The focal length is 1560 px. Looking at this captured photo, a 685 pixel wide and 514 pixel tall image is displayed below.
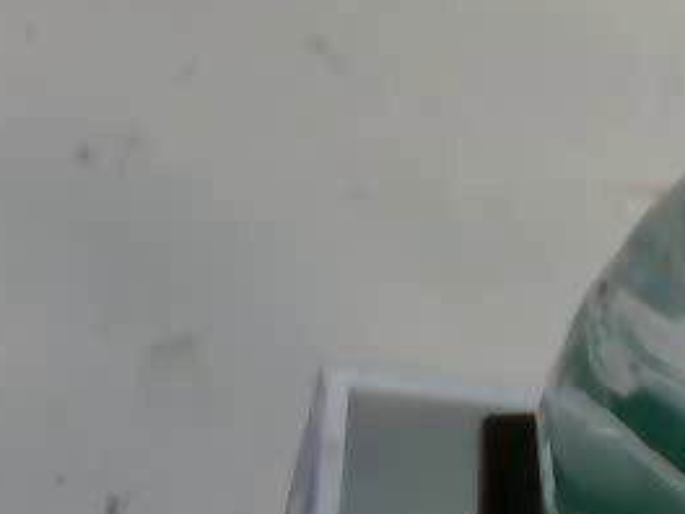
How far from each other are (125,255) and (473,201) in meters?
0.09

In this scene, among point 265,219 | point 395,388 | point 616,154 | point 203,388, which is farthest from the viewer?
point 616,154

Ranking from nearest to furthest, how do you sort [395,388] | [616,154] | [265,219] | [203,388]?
[395,388] → [203,388] → [265,219] → [616,154]

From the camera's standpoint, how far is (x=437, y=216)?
0.38 meters

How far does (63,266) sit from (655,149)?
0.15 meters

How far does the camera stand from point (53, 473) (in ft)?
1.07

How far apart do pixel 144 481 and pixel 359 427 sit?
0.271ft

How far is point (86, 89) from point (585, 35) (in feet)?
0.44

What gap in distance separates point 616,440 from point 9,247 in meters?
0.23

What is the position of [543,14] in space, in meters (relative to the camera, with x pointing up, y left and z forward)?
(0.067, -0.055, 0.428)

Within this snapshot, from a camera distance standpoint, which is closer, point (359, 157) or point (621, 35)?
point (359, 157)

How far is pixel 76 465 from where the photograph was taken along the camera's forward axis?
32.7cm

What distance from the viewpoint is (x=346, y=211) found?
37.7 centimetres

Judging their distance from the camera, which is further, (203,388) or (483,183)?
(483,183)

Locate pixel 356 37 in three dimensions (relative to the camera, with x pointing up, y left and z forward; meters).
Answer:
(0.058, -0.004, 0.412)

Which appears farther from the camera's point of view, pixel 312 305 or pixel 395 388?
pixel 312 305

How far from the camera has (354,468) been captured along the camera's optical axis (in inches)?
10.56

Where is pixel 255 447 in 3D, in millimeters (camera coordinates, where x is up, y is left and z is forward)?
(-40, 18, 335)

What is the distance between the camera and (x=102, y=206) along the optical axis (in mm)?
367

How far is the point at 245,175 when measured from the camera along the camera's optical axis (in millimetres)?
379

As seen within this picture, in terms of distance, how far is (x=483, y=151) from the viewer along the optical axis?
15.55 inches

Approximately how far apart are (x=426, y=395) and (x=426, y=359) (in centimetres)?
10.2

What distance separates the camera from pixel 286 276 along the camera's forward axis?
1.190 feet
